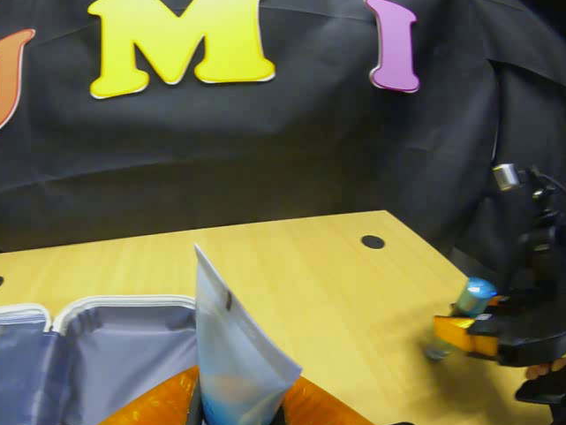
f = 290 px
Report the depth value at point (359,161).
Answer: 62.8 cm
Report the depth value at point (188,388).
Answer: 9.4 cm
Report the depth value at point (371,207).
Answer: 70.6 cm
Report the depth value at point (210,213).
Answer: 57.7 cm
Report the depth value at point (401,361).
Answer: 29.8 cm
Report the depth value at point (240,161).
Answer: 54.6 cm
